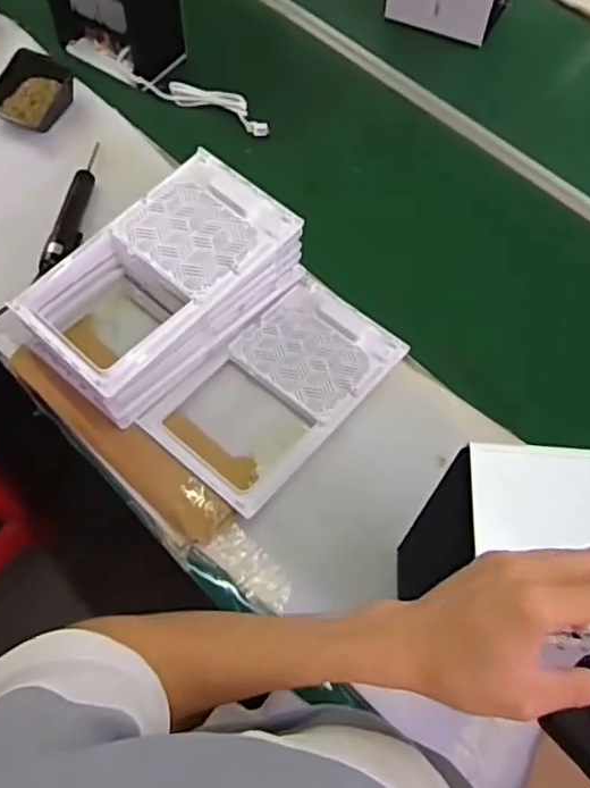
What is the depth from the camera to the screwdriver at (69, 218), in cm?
109.3
